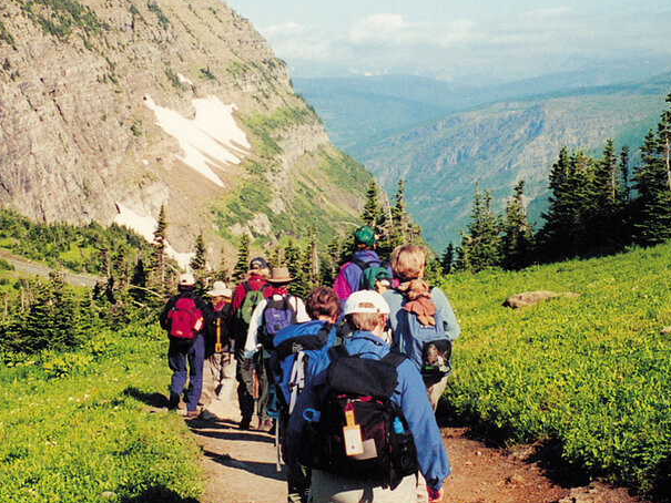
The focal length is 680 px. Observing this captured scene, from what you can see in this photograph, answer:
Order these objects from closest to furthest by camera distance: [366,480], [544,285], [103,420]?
1. [366,480]
2. [103,420]
3. [544,285]

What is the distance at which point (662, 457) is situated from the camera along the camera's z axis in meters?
9.25

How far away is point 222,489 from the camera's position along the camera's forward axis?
1101 centimetres

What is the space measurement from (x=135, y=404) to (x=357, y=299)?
33.7ft

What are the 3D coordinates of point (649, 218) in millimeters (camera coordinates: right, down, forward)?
(18088, -1868, 38158)

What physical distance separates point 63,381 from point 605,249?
35.0 meters

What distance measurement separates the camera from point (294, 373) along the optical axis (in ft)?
25.0

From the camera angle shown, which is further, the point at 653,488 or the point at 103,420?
the point at 103,420

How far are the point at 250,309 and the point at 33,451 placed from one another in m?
4.30

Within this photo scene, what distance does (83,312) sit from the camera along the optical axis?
52841mm

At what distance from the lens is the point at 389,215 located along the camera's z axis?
76595mm

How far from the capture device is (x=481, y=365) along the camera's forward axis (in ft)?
49.9

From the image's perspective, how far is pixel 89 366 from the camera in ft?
67.1

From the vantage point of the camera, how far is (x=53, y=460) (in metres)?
11.2

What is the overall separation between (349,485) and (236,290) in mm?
7188

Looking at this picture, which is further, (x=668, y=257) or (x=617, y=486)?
(x=668, y=257)

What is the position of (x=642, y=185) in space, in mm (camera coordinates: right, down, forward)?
(23075, -4930, 49725)

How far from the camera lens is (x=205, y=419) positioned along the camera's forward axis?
15.3 meters

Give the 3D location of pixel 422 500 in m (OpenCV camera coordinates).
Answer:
(1.26, 3.60, 9.83)

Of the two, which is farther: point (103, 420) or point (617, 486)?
point (103, 420)

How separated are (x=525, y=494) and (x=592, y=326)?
7822mm

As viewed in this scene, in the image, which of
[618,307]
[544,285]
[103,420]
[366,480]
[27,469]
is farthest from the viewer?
[544,285]

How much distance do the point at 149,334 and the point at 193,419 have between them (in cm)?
1184
